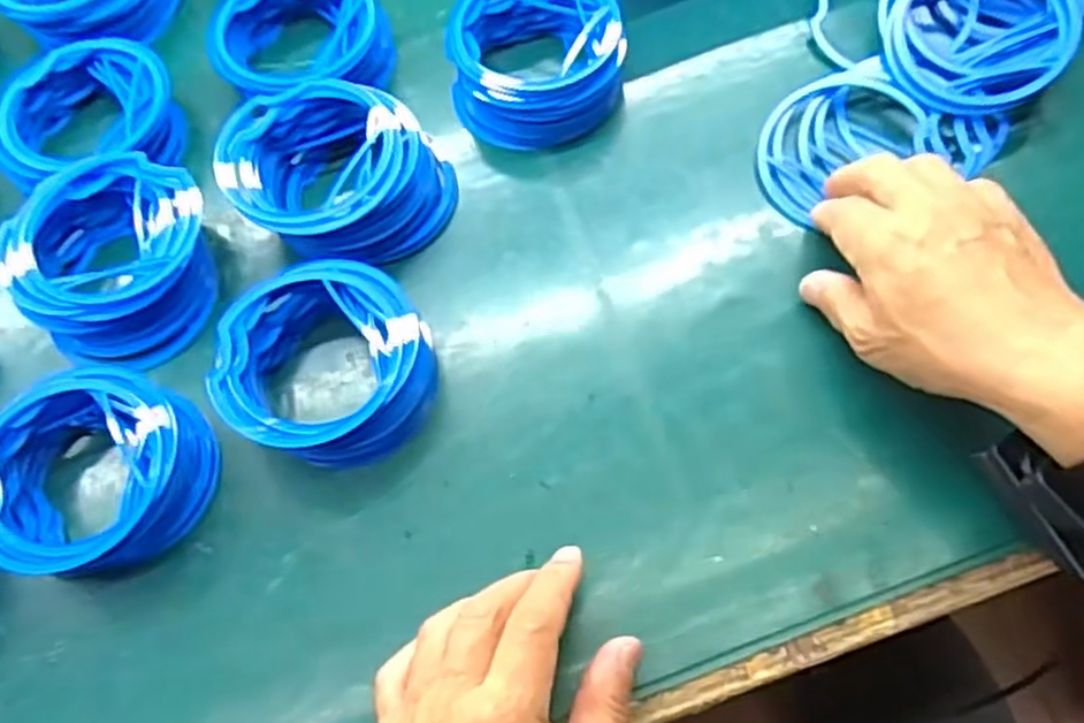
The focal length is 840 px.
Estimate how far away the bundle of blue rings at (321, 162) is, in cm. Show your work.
Opposite edges: (213, 176), (456, 176)
Actual size ≈ 13.3 cm
Size in the image = 456 - 213 = 243 px
Depth = focal length × actual size / size in the image = 840 × 13.3 / 243 = 46.0 cm
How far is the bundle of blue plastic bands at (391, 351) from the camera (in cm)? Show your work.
Opposite edges: (207, 378), (438, 378)
Actual size ≈ 11.7 cm
Size in the image = 438 - 207 = 231 px
Depth = focal length × actual size / size in the image = 840 × 11.7 / 231 = 42.5 cm
